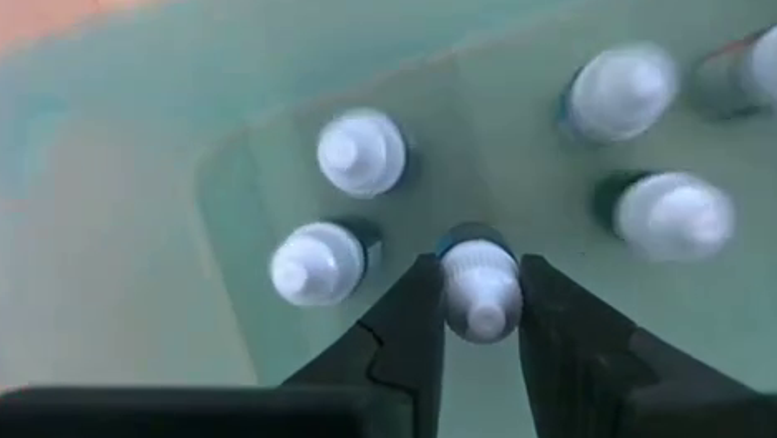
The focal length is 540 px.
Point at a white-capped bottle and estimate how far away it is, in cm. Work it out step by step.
Position in the image: (479, 281)
Opposite edges: (477, 239), (488, 343)
Size in pixels = sqrt((488 - 477)^2 + (343 - 239)^2) = 105 px
Real size ≈ 2.0 cm
Depth = focal length * real size / size in pixels = 540 * 2.0 / 105 = 10.3 cm
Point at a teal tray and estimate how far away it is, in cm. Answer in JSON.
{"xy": [113, 191], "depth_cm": 15.4}
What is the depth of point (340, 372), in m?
0.063
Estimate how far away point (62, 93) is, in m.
0.154
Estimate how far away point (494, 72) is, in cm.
14.1
